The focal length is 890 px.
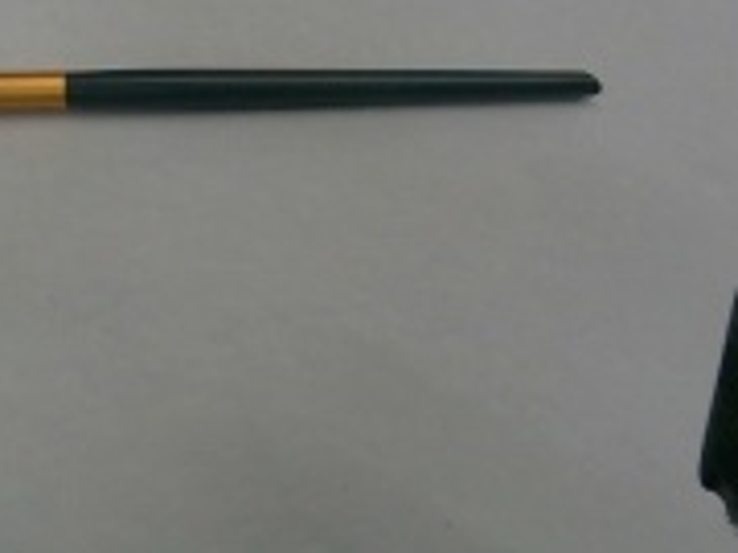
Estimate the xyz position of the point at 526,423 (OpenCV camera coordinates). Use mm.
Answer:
(28, 27, 174)

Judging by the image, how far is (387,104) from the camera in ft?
0.628

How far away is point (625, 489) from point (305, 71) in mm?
103

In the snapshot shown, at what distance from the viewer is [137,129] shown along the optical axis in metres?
0.182

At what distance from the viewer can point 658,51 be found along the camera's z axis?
8.04 inches

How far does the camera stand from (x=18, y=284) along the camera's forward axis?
168 mm

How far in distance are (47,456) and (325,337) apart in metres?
0.058

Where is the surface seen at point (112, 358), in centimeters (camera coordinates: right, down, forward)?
(-4.9, 1.6, 16.7)

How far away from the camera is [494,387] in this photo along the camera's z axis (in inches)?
6.91

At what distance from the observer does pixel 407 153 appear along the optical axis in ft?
0.619

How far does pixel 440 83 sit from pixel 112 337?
0.281 feet

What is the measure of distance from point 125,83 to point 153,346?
0.056 m

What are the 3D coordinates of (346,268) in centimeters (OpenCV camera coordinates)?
(-0.5, -0.2, 17.9)

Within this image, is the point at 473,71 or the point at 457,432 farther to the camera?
the point at 473,71

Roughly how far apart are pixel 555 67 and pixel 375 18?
0.040 metres

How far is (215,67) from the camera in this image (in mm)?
189

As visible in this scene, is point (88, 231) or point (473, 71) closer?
point (88, 231)

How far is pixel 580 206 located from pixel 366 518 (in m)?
0.076

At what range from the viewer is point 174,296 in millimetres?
172

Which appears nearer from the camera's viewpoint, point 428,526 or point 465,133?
point 428,526

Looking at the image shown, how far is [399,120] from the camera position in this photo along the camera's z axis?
191 millimetres
